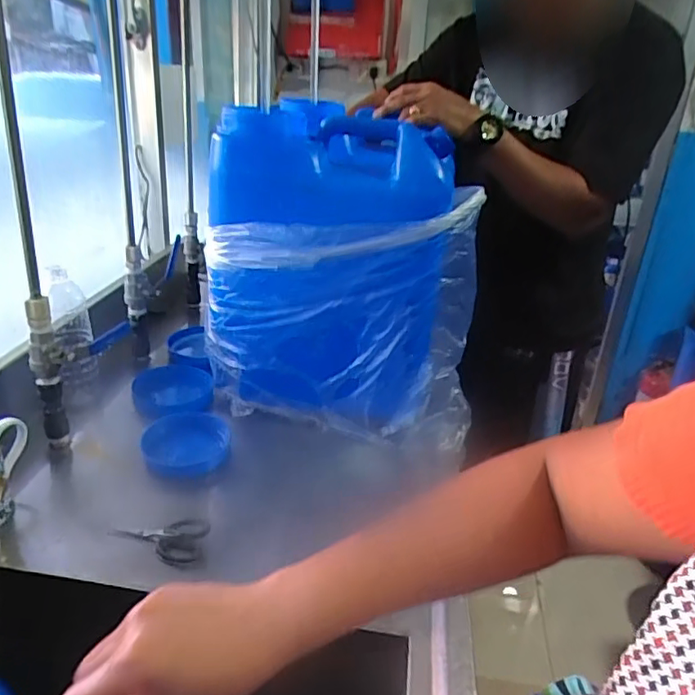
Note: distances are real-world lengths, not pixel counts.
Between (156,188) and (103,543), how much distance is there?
86.4 cm

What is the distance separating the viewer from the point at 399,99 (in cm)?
95.1

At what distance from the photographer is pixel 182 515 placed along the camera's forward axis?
657 mm

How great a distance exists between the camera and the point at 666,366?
2.11 meters

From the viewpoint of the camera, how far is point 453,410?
858 millimetres

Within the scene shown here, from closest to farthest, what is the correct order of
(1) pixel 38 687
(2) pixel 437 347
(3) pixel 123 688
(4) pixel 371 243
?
1. (3) pixel 123 688
2. (1) pixel 38 687
3. (4) pixel 371 243
4. (2) pixel 437 347

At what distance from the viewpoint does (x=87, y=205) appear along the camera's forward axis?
1.08 meters

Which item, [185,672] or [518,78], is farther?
[518,78]

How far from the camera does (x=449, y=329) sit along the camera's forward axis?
0.80 meters

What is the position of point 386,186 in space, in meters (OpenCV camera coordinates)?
(0.048, -0.200, 0.710)

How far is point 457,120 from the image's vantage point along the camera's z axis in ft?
3.05

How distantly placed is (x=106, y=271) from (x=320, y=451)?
64.6 cm

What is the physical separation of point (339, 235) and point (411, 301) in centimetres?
12.8

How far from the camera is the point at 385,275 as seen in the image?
2.415ft

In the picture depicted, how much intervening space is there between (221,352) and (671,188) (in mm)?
1802

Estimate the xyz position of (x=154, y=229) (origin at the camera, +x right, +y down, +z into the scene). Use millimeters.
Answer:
(-424, -259, 1259)

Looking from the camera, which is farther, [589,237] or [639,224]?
[639,224]

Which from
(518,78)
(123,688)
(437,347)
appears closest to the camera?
(123,688)

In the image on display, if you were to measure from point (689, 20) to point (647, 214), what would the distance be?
0.60 meters

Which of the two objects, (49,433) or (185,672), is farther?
(49,433)

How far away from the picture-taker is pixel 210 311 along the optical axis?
81.5 centimetres

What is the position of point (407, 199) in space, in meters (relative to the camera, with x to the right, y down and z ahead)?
(0.075, -0.184, 0.717)

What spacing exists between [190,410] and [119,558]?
0.28 m
